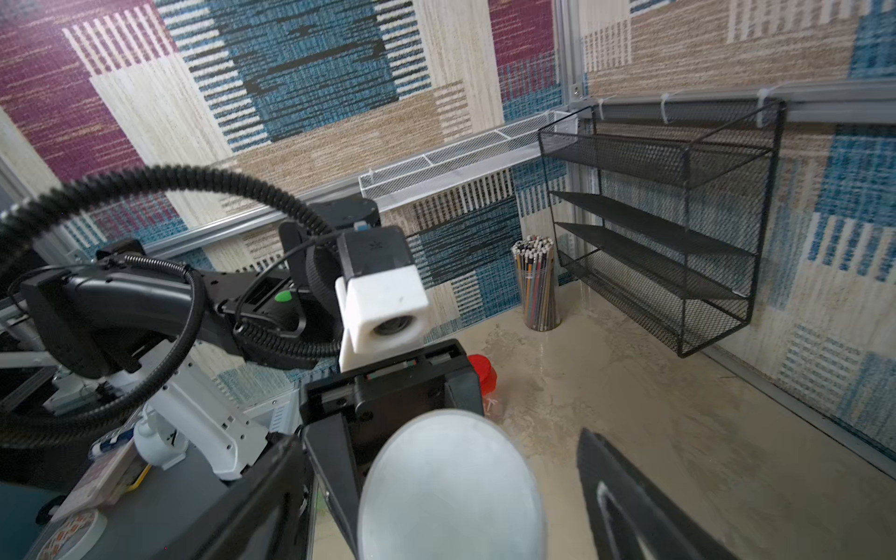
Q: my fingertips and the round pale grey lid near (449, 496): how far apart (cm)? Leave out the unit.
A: 1.0
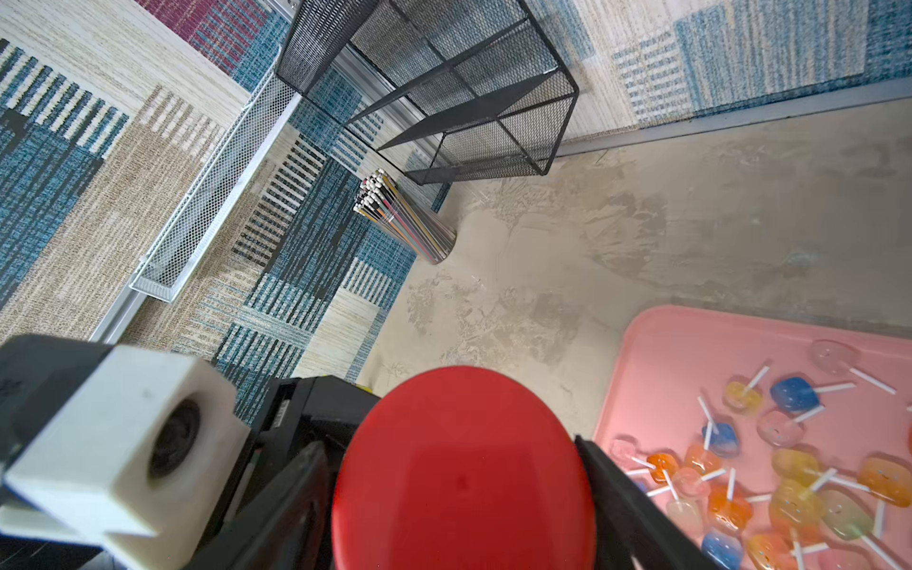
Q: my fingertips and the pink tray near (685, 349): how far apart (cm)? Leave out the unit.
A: 29.2
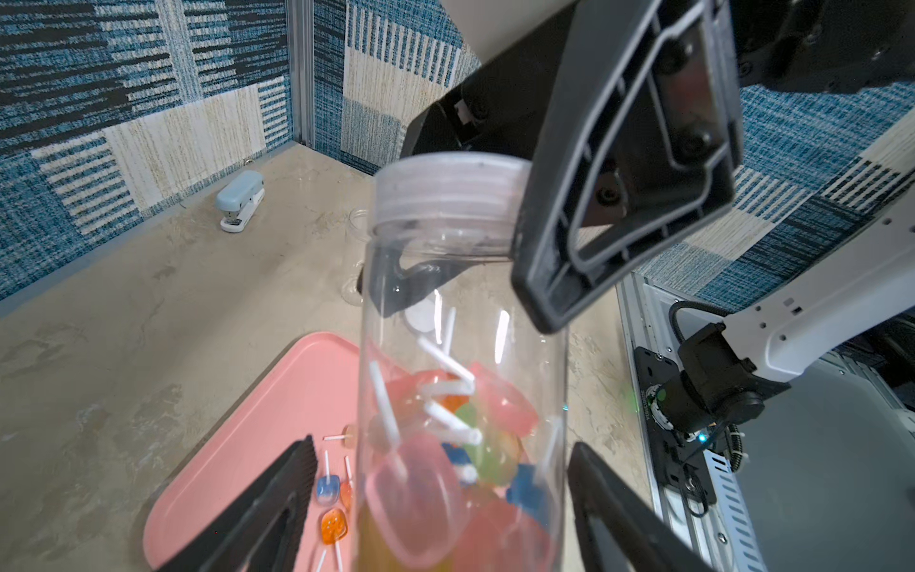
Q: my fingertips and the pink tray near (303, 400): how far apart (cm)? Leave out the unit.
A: 28.6
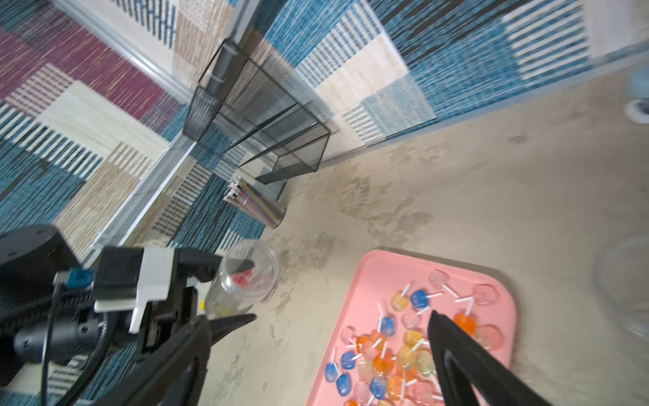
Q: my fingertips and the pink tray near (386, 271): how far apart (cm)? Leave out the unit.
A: 29.8
